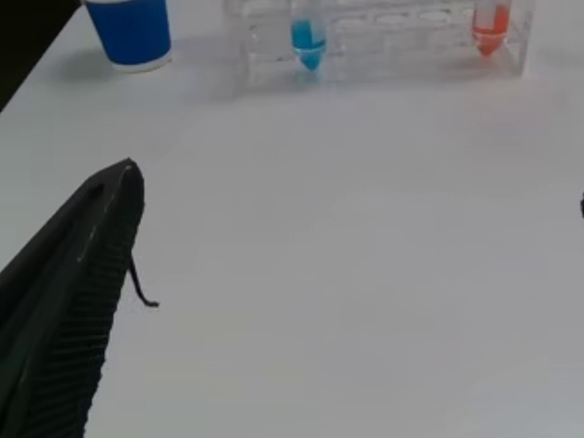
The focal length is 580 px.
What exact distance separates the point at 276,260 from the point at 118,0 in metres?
0.279

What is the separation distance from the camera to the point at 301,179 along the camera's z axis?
0.392 meters

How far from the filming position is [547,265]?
0.317 m

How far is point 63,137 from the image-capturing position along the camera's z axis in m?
0.457

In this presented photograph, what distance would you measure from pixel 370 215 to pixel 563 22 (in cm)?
32.3

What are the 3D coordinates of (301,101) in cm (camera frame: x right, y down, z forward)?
(0.8, -9.4, 46.5)

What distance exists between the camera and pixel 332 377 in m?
0.280

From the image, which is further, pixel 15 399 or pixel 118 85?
pixel 118 85

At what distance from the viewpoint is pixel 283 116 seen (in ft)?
1.479

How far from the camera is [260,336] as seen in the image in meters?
0.301

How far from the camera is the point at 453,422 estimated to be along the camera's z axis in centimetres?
25.7

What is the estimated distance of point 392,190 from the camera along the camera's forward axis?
0.375m

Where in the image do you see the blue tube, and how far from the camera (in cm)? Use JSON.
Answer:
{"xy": [303, 4], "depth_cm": 45.0}

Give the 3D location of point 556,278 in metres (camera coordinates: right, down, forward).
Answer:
(0.142, 0.032, 0.310)

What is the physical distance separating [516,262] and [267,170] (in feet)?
0.567

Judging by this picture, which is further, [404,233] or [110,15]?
[110,15]

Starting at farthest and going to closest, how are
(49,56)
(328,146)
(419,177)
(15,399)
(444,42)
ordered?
(49,56)
(444,42)
(328,146)
(419,177)
(15,399)

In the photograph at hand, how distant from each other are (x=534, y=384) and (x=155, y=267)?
0.696 feet
